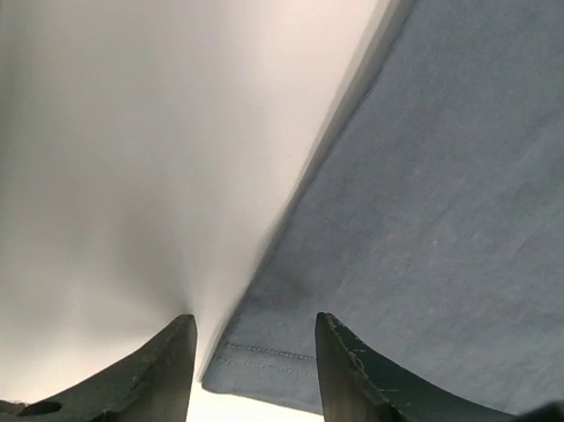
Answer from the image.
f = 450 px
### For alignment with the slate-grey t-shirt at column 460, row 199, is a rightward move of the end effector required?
Yes.

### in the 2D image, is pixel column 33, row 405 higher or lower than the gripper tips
Lower.

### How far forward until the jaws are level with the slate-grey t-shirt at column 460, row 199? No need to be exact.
Approximately 4 cm.

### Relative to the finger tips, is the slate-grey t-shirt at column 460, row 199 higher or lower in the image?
Higher.

